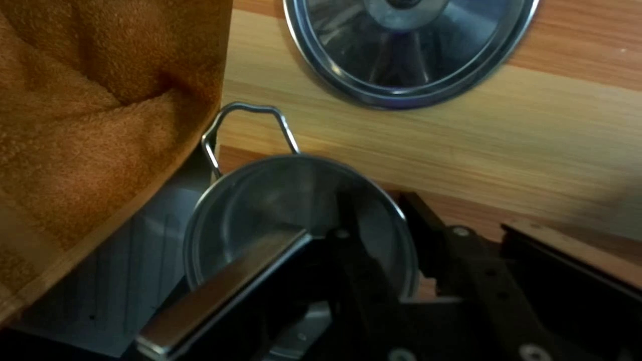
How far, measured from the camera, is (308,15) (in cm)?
15.0

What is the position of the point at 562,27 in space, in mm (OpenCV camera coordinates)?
(92, -58, 139)

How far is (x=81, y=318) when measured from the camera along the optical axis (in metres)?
0.211

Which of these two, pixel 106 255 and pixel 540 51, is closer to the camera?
pixel 540 51

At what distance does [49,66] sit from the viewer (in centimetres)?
21.5

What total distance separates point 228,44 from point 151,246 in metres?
0.114

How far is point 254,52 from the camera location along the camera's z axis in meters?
0.158

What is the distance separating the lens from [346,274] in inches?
3.99

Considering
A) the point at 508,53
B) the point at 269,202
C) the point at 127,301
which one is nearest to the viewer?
the point at 508,53

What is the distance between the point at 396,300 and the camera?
0.298 ft

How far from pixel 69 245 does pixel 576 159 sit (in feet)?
0.745

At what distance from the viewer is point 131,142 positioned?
7.21 inches

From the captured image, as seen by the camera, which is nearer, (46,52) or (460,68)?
(460,68)

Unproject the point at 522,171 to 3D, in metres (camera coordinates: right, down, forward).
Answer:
(0.086, -0.004, 0.156)

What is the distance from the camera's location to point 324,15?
0.150m

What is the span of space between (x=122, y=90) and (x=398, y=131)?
0.521 ft

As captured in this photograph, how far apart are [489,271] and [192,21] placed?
0.607 ft

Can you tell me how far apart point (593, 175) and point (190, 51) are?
0.197 metres

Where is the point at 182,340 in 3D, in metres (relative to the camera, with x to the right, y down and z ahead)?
(-0.029, 0.033, 0.077)

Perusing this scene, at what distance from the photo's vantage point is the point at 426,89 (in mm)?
150

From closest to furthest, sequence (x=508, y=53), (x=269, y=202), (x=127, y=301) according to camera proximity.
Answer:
1. (x=508, y=53)
2. (x=269, y=202)
3. (x=127, y=301)

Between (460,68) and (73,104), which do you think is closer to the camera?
(460,68)

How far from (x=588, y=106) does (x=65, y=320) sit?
282 mm
